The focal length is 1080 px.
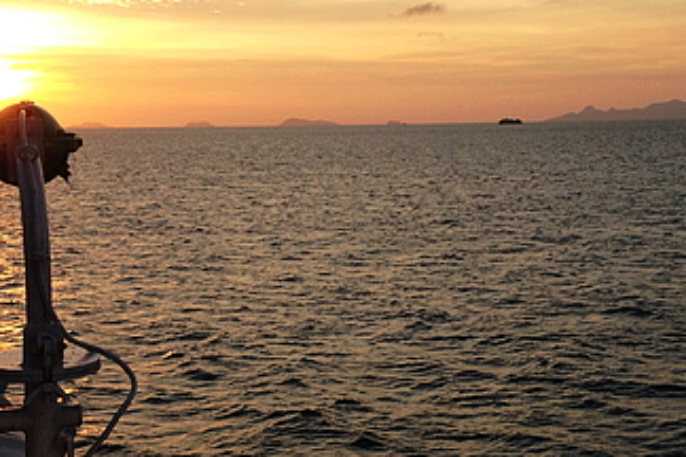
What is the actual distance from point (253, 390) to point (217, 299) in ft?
42.8

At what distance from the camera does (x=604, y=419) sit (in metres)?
21.2

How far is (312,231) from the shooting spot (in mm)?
60645

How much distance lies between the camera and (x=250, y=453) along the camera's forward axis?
19211 millimetres

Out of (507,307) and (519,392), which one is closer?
(519,392)

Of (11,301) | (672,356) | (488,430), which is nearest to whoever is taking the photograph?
(488,430)

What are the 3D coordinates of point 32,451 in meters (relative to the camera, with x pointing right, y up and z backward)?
(-1.42, -1.02, -4.98)

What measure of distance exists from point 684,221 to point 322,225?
69.6 ft

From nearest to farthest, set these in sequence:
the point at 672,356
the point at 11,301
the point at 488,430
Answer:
the point at 488,430
the point at 672,356
the point at 11,301

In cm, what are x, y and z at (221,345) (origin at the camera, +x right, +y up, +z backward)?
(-321, -311, -2869)

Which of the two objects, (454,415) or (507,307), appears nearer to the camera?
(454,415)

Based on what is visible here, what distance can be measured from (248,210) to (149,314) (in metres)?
43.8

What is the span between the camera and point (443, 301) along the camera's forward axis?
117 feet

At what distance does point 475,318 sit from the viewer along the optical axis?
32452 mm

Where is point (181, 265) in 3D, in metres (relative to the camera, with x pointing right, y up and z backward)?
(-6.86, -1.58, -46.03)

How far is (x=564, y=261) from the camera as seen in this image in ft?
150

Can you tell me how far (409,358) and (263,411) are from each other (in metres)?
5.83

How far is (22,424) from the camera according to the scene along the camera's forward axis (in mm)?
4864

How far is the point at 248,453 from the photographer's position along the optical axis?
19.2 meters

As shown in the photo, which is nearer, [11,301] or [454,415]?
[454,415]

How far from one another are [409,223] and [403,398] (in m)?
42.8

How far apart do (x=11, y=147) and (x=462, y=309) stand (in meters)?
29.3

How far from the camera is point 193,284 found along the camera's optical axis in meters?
40.2
